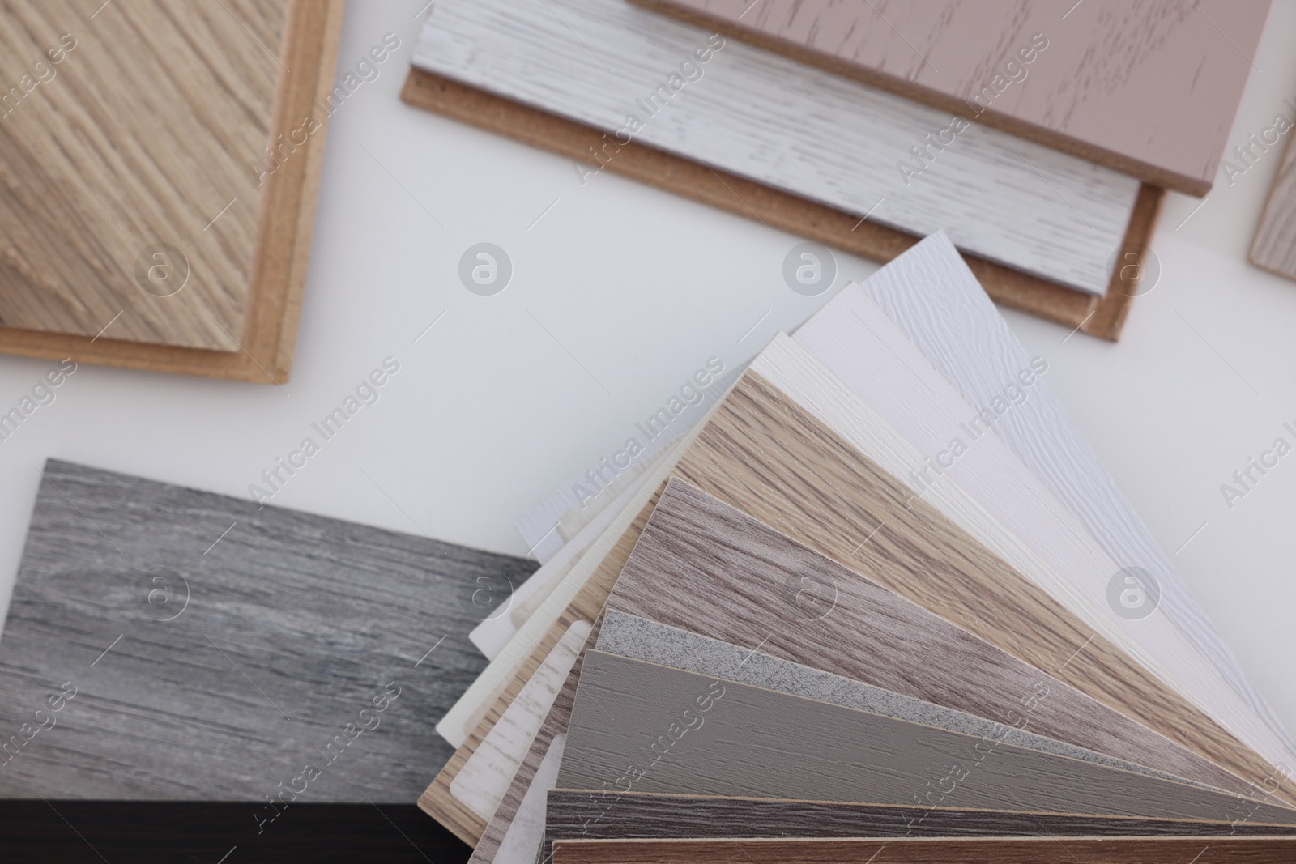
The distance of the taupe wood sample near (861,539) from point (225,558) is about 13.8 cm.
Point (225,558) has a depth from the camera of 28.2 cm.
The taupe wood sample near (861,539) has a depth from the camera of 23.8 cm.
Looking through the camera, point (261,442) is about 28.8 cm away.
Measured from the camera, point (1115,221) is 28.3 cm away.
Seen from the camera, point (287,399) lies at a depth of 28.9 cm.
